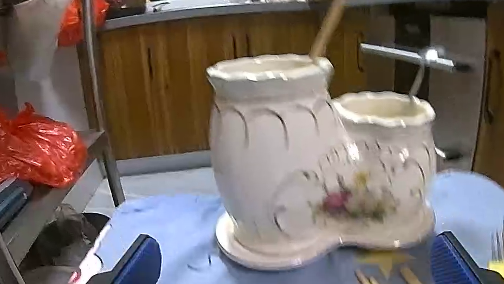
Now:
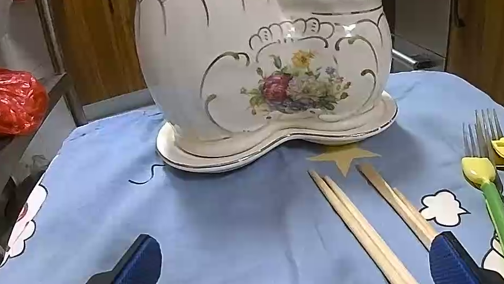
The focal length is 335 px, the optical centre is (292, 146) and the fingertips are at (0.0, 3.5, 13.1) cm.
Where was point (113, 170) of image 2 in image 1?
[170, 253]
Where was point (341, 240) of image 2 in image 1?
out of view
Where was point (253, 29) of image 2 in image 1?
[324, 151]
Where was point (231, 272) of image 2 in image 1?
out of view
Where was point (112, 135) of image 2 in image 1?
[168, 217]
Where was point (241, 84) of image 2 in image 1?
[307, 198]
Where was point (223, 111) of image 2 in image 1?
[289, 220]
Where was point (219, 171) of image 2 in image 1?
[276, 269]
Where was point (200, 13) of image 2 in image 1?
[279, 134]
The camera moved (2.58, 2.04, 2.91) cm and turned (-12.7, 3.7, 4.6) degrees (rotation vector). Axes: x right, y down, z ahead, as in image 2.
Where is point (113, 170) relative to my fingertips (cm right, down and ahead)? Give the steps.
Same point in image 1: (170, 253)
Lens distortion: too large to triangulate
Depth ~ 22.9 cm
Right of the camera ~ -13.7 cm
Down from the camera ~ 1.8 cm
From the fingertips = (right, down, depth) - fingertips = (-13.7, 1.8, 22.9) - (0.0, 3.5, 13.1) = (-13.7, -1.7, 9.8) cm
Between the fingers? no
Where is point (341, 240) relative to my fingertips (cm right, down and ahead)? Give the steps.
Same point in image 1: out of view, so can't triangulate
Depth ~ 17.6 cm
Right of the camera ~ 2.7 cm
Down from the camera ~ 5.1 cm
From the fingertips = (right, down, depth) - fingertips = (2.7, 5.1, 17.6) - (0.0, 3.5, 13.1) = (2.7, 1.6, 4.5) cm
Between the fingers? no
